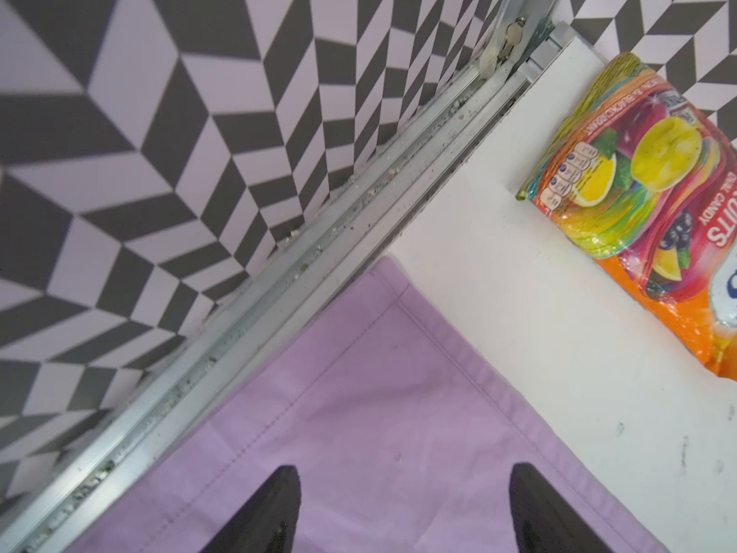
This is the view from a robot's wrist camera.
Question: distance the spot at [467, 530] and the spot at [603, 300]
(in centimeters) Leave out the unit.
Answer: 14.0

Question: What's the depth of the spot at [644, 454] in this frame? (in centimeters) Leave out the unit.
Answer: 15.5

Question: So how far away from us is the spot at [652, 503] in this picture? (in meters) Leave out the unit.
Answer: 0.149

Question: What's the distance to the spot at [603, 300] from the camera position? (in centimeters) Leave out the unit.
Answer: 17.6

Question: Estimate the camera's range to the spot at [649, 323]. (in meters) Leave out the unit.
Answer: 0.175

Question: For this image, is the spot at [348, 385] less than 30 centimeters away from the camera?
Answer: yes

